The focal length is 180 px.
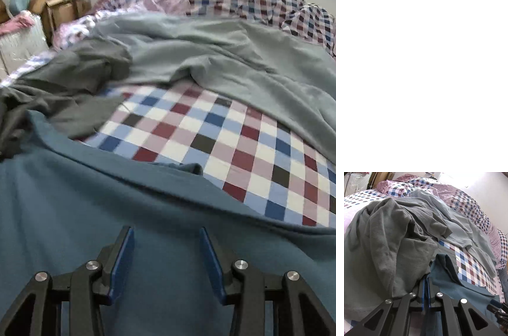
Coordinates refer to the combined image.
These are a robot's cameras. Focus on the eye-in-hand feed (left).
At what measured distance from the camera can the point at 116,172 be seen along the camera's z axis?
0.147m

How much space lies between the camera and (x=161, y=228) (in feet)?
0.408

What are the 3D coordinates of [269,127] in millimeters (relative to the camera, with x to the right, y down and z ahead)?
(144, -61, 224)

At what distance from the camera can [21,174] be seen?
0.150 m

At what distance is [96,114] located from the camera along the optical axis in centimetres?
24.3

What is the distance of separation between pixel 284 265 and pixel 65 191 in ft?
0.630

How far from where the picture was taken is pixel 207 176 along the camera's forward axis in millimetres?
180

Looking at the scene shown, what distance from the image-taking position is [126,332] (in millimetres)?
79

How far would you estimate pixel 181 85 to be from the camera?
0.285m

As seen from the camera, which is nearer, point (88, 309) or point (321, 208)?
point (88, 309)

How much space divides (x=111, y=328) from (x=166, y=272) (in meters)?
0.059

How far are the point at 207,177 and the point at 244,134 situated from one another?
3.40 inches

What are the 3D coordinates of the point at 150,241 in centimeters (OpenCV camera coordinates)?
(-1.2, 5.1, 12.0)

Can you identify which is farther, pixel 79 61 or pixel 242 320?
pixel 79 61

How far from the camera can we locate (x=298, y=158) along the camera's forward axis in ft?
0.640

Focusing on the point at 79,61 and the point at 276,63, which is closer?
the point at 79,61

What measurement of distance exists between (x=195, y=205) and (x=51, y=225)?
11.8 centimetres
